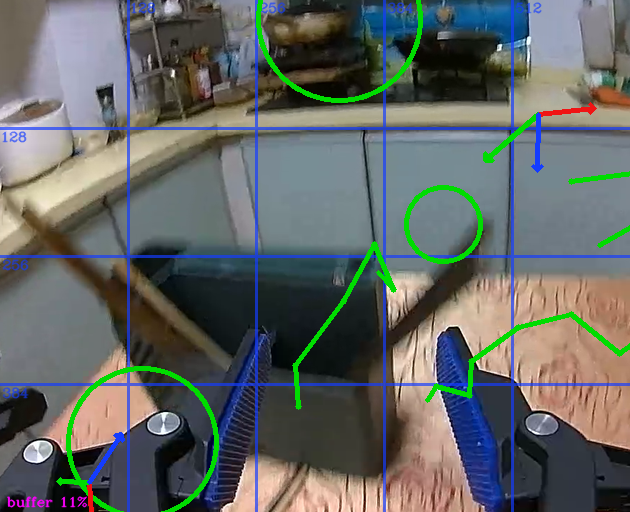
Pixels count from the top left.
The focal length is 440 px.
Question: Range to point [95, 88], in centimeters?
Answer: 121.4

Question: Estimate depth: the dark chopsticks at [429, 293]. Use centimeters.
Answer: 18.4

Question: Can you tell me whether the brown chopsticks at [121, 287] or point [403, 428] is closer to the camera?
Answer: brown chopsticks at [121, 287]

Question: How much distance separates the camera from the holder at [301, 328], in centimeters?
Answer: 30.4

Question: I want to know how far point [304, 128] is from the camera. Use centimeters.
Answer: 112.8

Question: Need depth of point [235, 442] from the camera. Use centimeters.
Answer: 8.8

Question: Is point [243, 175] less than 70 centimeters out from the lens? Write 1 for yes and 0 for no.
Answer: 0

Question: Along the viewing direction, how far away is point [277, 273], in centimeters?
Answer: 29.0

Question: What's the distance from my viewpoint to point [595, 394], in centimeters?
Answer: 32.8

